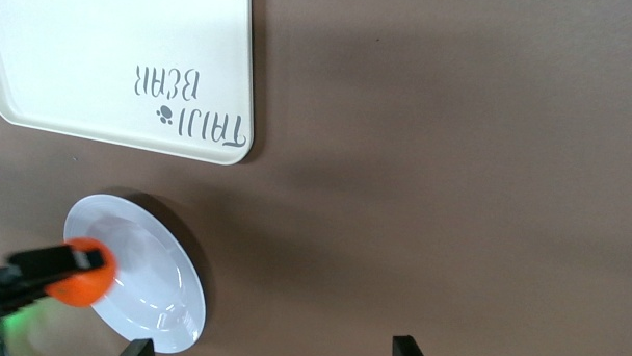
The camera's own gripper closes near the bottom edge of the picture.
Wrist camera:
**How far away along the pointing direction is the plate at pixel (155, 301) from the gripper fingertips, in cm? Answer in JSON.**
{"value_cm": 34.3}

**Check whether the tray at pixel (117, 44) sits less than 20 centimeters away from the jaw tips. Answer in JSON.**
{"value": false}

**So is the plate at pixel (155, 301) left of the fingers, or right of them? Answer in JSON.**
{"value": "left"}

